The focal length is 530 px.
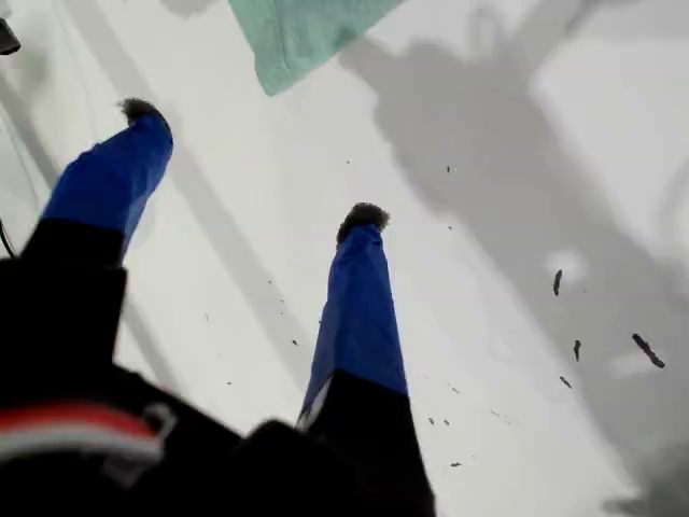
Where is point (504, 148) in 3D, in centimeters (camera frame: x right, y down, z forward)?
(6.3, -4.3, 20.5)

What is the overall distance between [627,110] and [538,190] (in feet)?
0.131

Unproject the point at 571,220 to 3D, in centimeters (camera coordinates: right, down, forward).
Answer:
(8.8, -1.5, 20.2)

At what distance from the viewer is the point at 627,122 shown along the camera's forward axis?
7.03 inches

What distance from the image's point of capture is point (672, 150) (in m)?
0.174

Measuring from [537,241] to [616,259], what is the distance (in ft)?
0.093

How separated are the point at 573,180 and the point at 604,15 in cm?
5.5

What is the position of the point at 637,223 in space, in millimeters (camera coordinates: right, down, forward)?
(106, -13, 190)

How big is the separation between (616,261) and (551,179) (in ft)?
0.128

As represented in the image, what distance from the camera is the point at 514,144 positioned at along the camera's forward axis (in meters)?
0.203

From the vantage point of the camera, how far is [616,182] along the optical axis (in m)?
0.188

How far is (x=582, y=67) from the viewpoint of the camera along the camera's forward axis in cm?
17.9

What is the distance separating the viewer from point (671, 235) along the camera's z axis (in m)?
0.185

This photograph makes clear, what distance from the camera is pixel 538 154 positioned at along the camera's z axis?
0.199 meters

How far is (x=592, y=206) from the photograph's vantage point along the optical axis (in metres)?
0.196

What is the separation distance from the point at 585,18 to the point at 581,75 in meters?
0.018

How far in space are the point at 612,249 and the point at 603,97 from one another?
0.056m

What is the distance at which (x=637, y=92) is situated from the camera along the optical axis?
173 millimetres
